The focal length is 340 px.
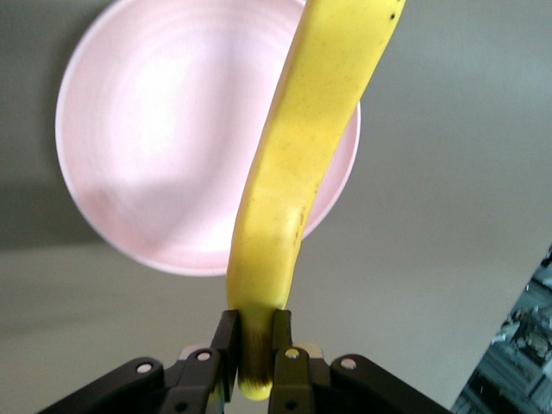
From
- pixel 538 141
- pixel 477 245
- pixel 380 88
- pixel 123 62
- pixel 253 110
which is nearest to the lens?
pixel 123 62

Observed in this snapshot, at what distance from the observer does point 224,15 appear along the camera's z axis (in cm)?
19.4

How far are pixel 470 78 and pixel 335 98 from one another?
250mm

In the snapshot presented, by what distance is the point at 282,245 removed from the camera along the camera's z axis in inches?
5.31

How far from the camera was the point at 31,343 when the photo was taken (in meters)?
0.25

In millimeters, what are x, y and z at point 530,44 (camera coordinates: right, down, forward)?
(234, -152, 307)

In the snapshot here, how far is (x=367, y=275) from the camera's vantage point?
368 mm

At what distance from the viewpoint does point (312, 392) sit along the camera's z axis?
0.300 ft

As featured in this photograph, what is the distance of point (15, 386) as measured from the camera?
25.9 cm

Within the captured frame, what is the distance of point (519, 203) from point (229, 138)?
39.5 centimetres

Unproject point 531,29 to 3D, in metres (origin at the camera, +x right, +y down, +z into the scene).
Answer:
(0.229, -0.162, 0.300)

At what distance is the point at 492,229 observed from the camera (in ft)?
1.40

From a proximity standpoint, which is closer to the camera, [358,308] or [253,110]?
[253,110]

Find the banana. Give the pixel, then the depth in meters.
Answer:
[302,172], 0.127 meters

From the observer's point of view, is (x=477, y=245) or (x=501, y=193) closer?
(x=501, y=193)

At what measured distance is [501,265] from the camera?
1.569ft

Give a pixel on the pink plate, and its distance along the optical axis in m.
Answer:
(147, 129), 0.207 m

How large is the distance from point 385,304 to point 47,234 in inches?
14.02

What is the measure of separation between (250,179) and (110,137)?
117 mm
